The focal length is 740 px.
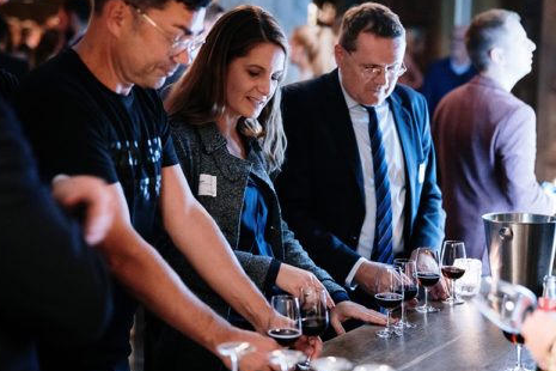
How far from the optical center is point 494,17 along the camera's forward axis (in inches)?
146

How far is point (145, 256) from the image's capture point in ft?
5.41

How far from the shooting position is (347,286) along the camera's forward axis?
2.58 metres

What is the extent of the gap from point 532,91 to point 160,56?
6255mm

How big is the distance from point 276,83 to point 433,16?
7749mm

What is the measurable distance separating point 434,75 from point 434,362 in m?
4.91

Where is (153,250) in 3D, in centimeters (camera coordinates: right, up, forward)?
(-28, -15, 167)

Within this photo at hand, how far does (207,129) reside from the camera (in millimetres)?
2319

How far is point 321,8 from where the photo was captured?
43.6ft

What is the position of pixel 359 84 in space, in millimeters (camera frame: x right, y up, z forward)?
(310, 386, 2828)

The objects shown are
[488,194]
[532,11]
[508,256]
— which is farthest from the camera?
[532,11]

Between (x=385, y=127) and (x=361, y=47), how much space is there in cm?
33

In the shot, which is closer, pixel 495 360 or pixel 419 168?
pixel 495 360

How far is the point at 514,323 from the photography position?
1542 millimetres

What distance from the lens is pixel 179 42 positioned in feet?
5.57

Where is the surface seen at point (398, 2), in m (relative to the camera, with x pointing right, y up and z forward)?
(1.68, 2.53, 10.28)

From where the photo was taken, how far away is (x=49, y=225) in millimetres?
1008

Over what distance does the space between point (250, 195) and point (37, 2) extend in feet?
41.0

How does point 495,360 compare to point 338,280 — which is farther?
point 338,280

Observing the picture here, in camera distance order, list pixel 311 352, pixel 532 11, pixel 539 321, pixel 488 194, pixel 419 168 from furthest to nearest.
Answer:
pixel 532 11 > pixel 488 194 > pixel 419 168 > pixel 311 352 > pixel 539 321

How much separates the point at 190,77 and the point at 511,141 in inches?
68.2

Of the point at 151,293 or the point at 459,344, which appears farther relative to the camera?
the point at 459,344

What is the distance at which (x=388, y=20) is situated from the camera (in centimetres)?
280
